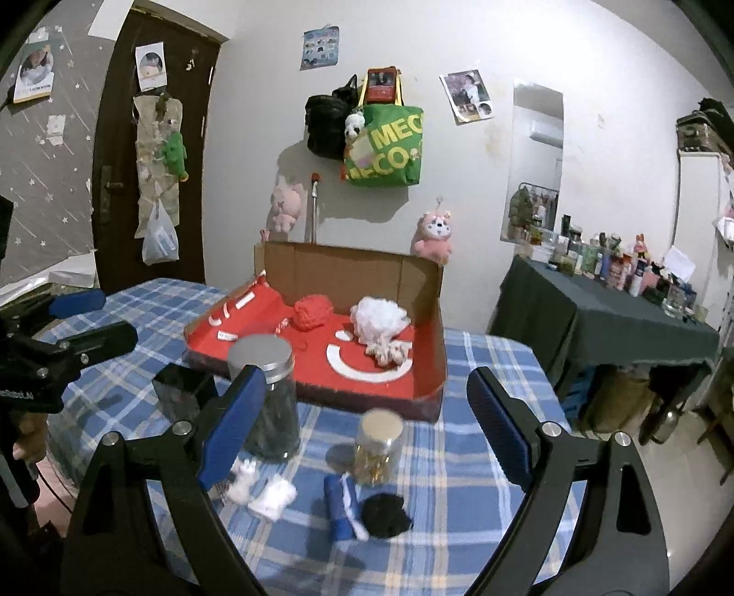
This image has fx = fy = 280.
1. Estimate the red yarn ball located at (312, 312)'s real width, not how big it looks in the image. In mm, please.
80
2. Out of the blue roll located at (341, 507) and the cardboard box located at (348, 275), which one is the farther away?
cardboard box
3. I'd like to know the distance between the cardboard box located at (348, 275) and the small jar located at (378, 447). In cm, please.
37.5
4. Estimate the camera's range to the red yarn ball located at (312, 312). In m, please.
0.487
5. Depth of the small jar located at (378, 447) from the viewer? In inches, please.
8.1
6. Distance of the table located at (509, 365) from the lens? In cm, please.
43.4
